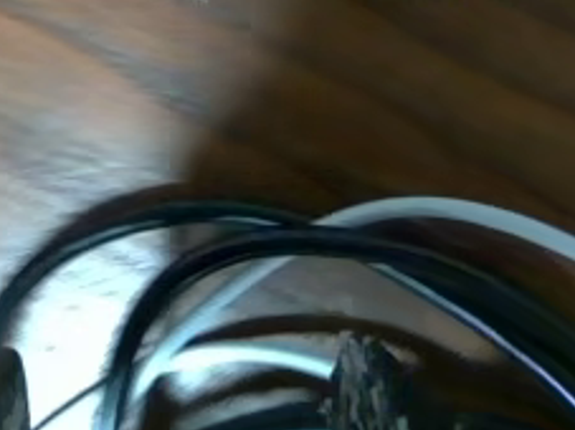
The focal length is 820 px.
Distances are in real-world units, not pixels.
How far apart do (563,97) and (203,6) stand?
0.053 meters

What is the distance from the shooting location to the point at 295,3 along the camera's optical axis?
4.76 inches

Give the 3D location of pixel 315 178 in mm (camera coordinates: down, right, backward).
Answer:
(-6, 4, -126)

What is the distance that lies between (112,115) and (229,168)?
20mm

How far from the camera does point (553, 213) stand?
12.6 centimetres

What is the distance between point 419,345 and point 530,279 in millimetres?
19

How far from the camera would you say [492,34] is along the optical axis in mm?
121

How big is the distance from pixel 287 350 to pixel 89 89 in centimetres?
5.1

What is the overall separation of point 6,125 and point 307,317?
0.056 m

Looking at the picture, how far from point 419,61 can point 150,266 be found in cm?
5.1

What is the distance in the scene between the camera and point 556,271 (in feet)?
0.417

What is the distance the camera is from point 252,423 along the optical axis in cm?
13.2

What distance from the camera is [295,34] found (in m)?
0.122

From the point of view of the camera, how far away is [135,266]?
0.130m

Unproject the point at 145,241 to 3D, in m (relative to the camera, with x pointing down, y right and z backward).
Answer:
(0.004, -0.023, -0.129)

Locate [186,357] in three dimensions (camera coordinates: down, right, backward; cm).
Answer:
(2.2, -1.6, -13.1)

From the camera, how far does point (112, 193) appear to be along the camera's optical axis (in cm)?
12.8

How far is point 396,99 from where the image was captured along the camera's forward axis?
12.3cm
